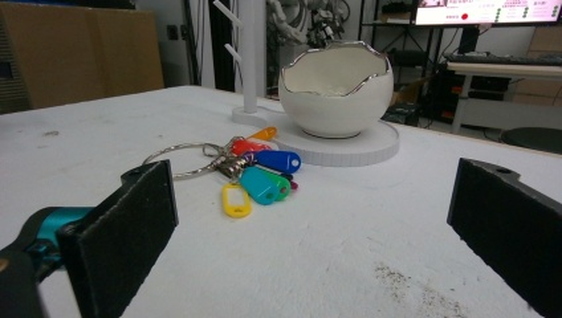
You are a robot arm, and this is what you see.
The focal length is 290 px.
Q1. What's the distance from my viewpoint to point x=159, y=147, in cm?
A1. 35.6 cm.

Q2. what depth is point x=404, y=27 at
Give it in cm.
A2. 274.9 cm.

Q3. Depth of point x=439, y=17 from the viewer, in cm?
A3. 142.3 cm.

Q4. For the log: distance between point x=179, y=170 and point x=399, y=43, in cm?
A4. 319.0 cm.

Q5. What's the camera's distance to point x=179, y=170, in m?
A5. 0.300 m.

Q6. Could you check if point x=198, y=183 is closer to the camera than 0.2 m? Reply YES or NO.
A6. NO.

